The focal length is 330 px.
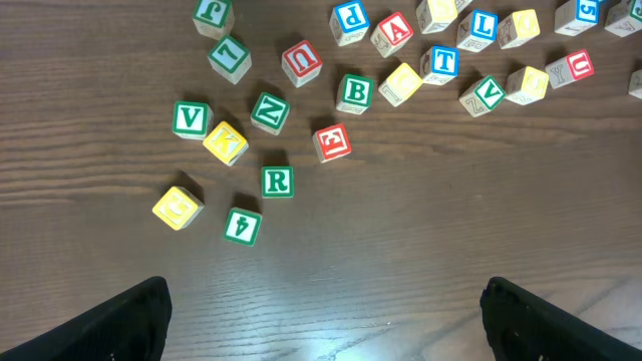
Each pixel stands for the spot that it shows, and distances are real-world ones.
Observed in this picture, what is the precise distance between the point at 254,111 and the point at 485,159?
0.878ft

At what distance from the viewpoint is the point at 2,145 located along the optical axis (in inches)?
12.05

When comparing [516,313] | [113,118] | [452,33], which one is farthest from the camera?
[452,33]

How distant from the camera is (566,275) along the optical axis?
38.9cm

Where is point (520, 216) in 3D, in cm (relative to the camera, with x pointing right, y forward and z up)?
(23.3, 38.4, -4.2)

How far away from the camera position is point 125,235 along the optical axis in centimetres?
31.8

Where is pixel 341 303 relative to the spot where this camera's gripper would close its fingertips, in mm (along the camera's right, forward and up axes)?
(20, 252, -97)

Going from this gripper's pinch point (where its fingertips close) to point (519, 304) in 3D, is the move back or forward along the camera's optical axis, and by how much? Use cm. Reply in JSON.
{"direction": "back", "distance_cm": 1.9}

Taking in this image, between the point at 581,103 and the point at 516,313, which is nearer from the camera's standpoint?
the point at 516,313

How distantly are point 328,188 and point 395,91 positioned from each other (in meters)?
0.122

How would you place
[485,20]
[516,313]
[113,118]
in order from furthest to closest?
1. [485,20]
2. [113,118]
3. [516,313]

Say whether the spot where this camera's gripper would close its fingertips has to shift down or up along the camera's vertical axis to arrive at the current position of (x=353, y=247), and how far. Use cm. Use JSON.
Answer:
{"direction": "down", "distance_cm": 3.8}

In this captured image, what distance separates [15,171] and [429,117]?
42.4cm

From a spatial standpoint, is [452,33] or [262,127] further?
[452,33]

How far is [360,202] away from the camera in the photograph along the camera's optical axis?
1.167ft

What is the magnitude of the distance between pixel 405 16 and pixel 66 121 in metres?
0.375

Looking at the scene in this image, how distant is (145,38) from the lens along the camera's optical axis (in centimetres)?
33.0

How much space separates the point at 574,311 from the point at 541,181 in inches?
6.38

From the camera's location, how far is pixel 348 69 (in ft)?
1.183

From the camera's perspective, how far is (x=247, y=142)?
322 millimetres

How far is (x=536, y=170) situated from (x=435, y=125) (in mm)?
139

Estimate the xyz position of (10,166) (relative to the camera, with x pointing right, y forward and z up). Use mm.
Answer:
(-297, 306, 13)

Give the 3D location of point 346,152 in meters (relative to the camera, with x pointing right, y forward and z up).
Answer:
(0.023, 0.325, 0.028)

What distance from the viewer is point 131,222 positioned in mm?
320

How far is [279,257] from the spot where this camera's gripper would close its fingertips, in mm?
253

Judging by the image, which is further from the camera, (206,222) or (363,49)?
(363,49)

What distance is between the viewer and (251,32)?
1.137 feet
